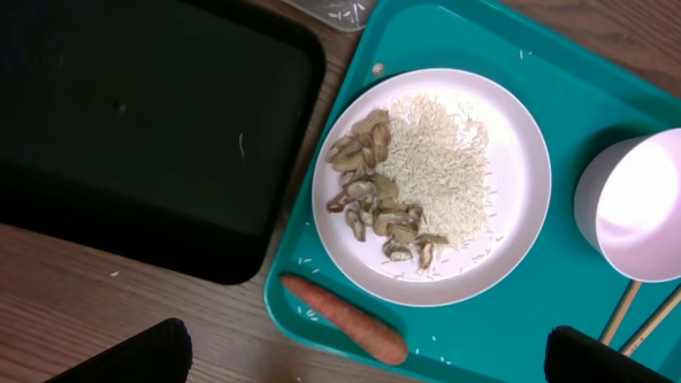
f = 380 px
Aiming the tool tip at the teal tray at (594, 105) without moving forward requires 18.4 cm right and 1.5 cm up.
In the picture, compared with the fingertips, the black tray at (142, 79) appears higher.
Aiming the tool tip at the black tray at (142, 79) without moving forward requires 16.2 cm left and 3.8 cm up.
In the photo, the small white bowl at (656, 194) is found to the right of the gripper.
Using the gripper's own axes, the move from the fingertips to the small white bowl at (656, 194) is 25.0 cm right, 5.9 cm down and 22.4 cm forward.
